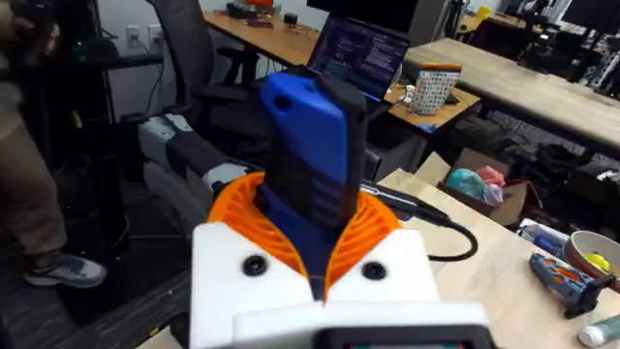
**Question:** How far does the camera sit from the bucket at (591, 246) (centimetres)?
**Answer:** 78.4 cm

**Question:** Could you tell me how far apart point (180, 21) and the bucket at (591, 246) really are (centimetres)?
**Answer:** 160.9 cm

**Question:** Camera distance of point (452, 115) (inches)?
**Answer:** 57.4 in

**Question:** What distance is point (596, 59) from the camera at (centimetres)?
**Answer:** 363.3 cm

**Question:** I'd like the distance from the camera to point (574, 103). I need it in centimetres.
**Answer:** 192.4 cm

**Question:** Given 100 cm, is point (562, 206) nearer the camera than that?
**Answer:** nope

